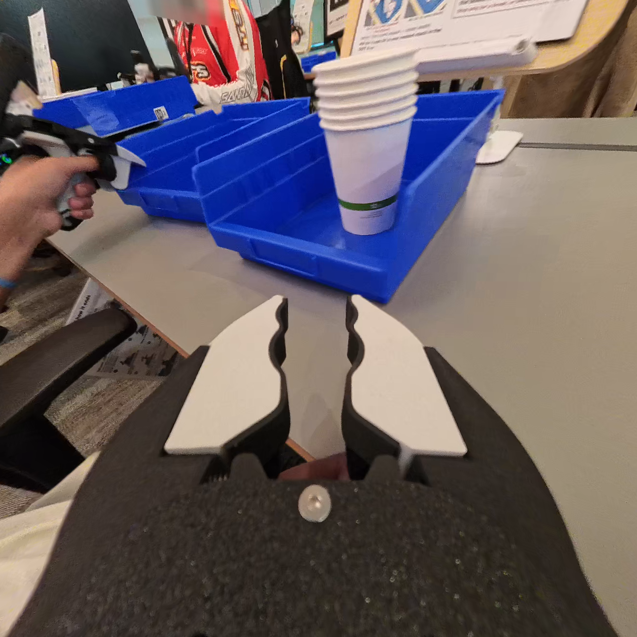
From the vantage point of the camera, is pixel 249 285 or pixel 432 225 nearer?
pixel 432 225

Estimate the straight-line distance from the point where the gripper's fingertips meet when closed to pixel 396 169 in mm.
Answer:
202

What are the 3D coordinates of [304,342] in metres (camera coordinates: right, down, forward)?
(-0.012, 0.020, 0.219)

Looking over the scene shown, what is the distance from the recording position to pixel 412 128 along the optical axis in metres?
0.366

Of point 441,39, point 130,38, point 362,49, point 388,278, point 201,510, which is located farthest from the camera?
point 130,38

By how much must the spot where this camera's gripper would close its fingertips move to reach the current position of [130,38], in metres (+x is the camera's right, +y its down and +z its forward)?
(-2.069, -3.066, 2.794)

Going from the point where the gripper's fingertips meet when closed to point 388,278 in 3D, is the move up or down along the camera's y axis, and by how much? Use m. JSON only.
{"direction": "up", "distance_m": 0.020}

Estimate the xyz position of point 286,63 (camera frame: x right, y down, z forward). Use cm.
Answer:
(-15.0, -120.9, 126.6)

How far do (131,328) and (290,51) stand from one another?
62.30 inches

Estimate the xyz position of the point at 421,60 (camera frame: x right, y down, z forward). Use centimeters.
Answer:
(13.8, -34.7, 36.0)

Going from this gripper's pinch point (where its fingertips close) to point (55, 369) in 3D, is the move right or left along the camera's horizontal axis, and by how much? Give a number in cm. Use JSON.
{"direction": "left", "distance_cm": 28.2}

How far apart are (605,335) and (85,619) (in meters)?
0.276

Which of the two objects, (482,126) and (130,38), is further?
(130,38)

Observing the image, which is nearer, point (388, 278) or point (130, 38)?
point (388, 278)

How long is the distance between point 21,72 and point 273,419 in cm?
52.2

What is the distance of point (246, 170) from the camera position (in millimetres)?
297

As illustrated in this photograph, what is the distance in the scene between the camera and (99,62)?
111.50 inches

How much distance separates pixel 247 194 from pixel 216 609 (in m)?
0.332

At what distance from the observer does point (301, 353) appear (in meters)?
0.211

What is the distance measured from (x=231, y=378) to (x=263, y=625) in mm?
53

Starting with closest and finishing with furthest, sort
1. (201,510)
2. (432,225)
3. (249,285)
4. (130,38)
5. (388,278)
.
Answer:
1. (201,510)
2. (388,278)
3. (432,225)
4. (249,285)
5. (130,38)

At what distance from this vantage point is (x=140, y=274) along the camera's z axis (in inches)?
12.95

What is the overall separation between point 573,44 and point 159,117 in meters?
1.020

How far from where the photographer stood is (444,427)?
6.7cm

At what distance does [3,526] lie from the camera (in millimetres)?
223

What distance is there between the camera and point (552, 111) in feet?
4.268

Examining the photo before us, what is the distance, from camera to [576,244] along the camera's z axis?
0.255 m
